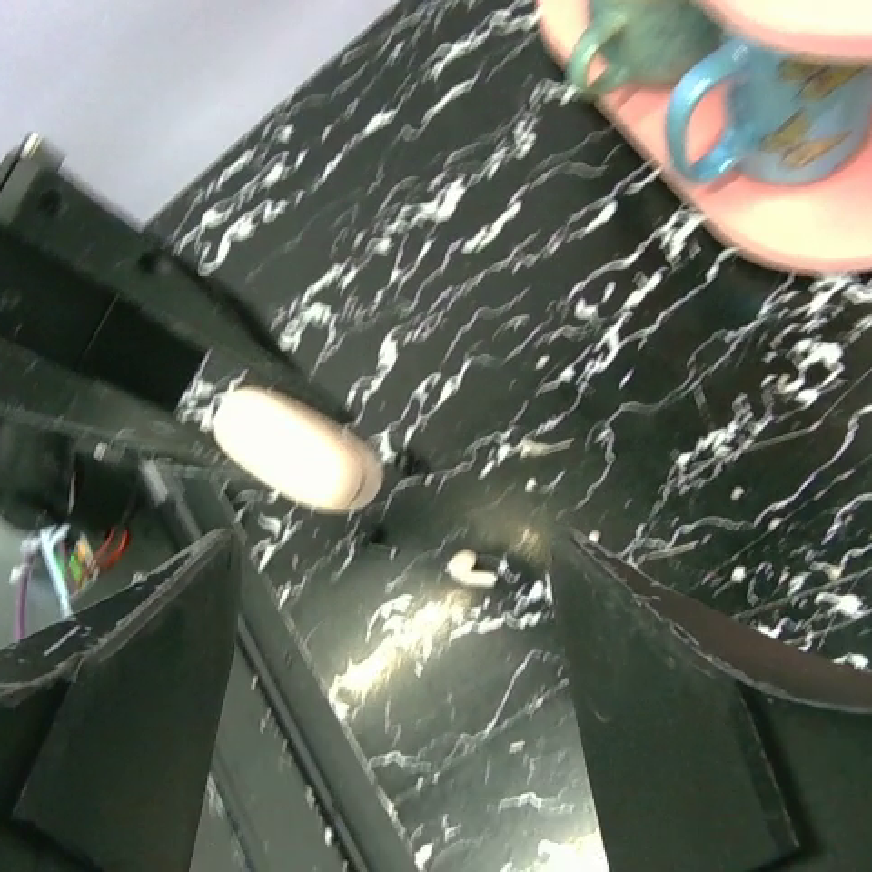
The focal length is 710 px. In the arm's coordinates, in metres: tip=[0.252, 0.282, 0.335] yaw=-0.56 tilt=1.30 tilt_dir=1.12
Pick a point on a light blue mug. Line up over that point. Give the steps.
Light blue mug: at (800, 113)
Where the gripper would land: (596, 672)
Offset right in the picture ≈ 0.157 m
Offset up in the picture ≈ 0.275 m
Picture right, in the arm's axes = (cos(yaw), sin(yaw)) = (cos(-0.56), sin(-0.56)) = (0.847, -0.531)
Picture up, in the arm's axes = (-sin(yaw), cos(yaw)) = (0.531, 0.847)
Move = offset right * picture right + offset up * picture up = 0.157 * (0.847, -0.531) + 0.275 * (0.531, 0.847) = (0.279, 0.150) m
Target = tip + move = (0.252, 0.282) + (0.279, 0.150) = (0.531, 0.432) m
Distance to move = sqrt(0.279^2 + 0.150^2) = 0.317 m
Lined up already (within 0.02 m)? 0.317 >= 0.02, so no
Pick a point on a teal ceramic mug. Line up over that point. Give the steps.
Teal ceramic mug: at (651, 40)
Where the gripper would land: (596, 672)
Offset right in the picture ≈ 0.094 m
Offset up in the picture ≈ 0.377 m
Picture right, in the arm's axes = (cos(yaw), sin(yaw)) = (cos(-0.56), sin(-0.56)) = (0.847, -0.531)
Picture up, in the arm's axes = (-sin(yaw), cos(yaw)) = (0.531, 0.847)
Move = offset right * picture right + offset up * picture up = 0.094 * (0.847, -0.531) + 0.377 * (0.531, 0.847) = (0.280, 0.269) m
Target = tip + move = (0.252, 0.282) + (0.280, 0.269) = (0.532, 0.551) m
Distance to move = sqrt(0.280^2 + 0.269^2) = 0.388 m
Lined up already (within 0.02 m)? 0.388 >= 0.02, so no
